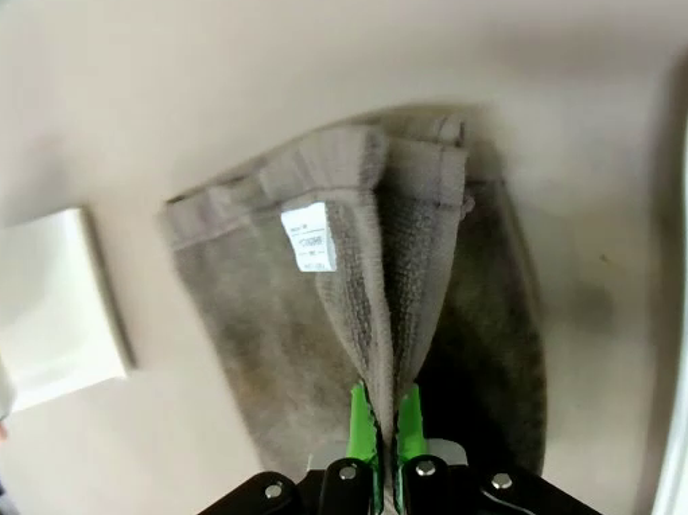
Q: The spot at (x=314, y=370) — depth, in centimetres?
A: 20.2 centimetres
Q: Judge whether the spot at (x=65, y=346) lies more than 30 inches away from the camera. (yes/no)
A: No
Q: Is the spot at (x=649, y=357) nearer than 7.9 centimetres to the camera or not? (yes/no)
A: No
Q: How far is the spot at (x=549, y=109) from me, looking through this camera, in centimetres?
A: 15.6 centimetres
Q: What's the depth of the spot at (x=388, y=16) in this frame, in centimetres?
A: 16.8 centimetres
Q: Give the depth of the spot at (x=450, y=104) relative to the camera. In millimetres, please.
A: 170 millimetres
